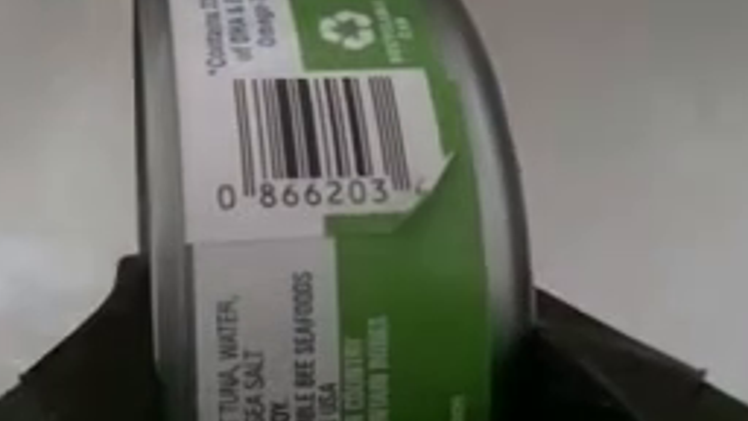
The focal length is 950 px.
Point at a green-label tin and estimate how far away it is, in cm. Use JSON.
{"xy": [334, 299], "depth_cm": 7.8}
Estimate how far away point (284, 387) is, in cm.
7.7
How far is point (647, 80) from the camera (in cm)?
32.1
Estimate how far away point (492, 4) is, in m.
0.363
